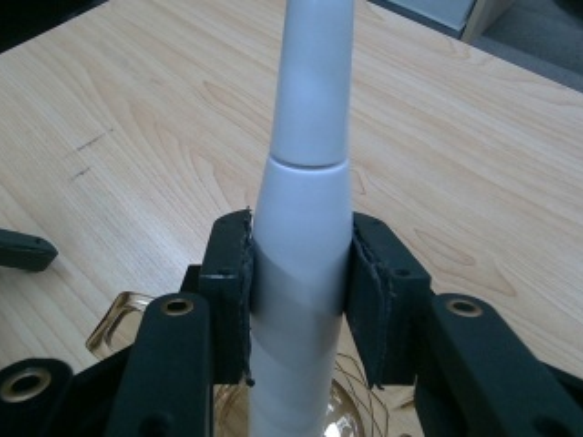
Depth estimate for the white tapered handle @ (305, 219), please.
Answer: 0.081 m
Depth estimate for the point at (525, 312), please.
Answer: 0.216 m
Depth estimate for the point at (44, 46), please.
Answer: 0.326 m
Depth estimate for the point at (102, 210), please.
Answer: 0.238 m
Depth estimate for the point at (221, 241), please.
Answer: 0.087 m
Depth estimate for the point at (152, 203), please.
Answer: 0.242 m
